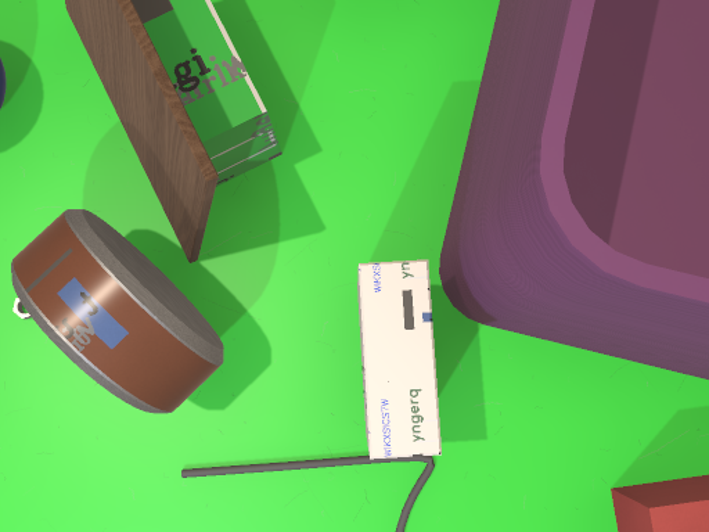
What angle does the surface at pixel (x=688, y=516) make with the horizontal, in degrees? 0°
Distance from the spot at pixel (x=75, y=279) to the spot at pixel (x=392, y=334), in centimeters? 11.0 cm
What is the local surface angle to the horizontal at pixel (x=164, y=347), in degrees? 40°
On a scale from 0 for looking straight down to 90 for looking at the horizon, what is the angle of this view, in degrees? 7°
